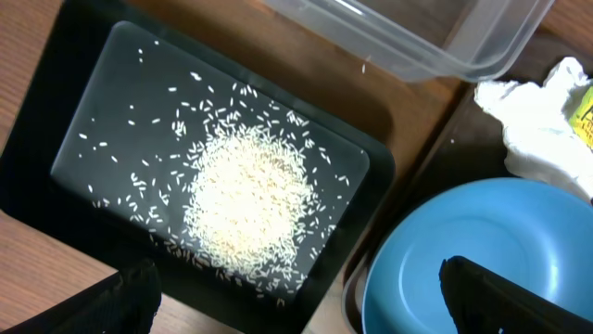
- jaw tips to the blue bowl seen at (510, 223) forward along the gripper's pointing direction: 0.141 metres.
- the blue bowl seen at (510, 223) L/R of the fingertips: Right.
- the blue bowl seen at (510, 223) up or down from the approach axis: Down.
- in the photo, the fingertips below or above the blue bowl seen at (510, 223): Below.
